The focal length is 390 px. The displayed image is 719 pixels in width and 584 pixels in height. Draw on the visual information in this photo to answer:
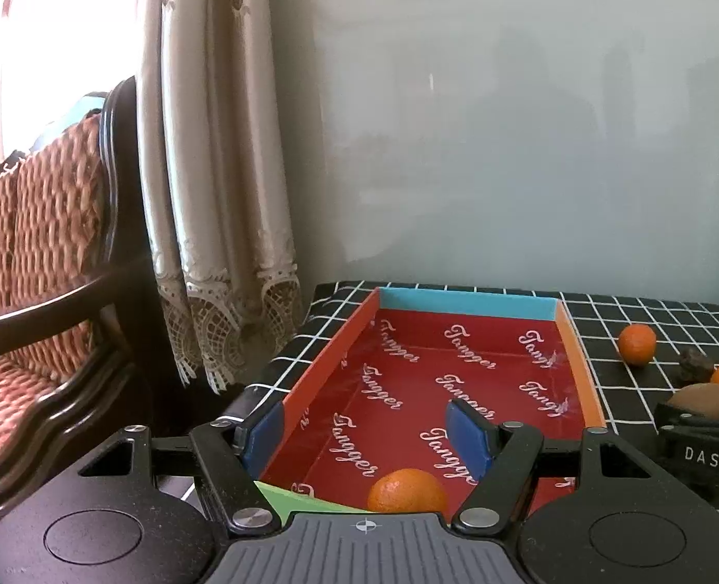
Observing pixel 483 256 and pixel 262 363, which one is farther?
pixel 262 363

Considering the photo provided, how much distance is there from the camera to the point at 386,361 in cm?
33.5

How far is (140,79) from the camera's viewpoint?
1.335ft

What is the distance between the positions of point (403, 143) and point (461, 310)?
10.99 inches

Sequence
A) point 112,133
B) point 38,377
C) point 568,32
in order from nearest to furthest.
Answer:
point 568,32 → point 112,133 → point 38,377

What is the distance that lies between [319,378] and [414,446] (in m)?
0.075

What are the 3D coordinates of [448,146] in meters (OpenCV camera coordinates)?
(0.117, -0.195, 0.483)

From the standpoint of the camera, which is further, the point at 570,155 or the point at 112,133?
the point at 112,133

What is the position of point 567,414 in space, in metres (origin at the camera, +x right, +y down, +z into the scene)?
(0.140, 0.081, 0.224)

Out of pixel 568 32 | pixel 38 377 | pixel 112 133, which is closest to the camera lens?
pixel 568 32

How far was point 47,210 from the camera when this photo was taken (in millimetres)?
567

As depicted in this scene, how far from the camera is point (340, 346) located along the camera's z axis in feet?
0.875

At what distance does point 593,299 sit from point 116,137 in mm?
739

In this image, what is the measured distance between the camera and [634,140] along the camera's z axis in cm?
39.1

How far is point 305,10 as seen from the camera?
47.2cm

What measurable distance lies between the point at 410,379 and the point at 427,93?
37.9 centimetres

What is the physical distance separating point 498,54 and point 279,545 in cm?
54.7

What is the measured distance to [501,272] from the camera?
0.511 meters

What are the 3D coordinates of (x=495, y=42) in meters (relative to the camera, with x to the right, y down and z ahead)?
(0.176, -0.335, 0.413)

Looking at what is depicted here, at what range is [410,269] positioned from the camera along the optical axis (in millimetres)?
553

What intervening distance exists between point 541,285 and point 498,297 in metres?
0.225

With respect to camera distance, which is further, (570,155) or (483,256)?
(483,256)

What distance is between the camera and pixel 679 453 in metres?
0.167
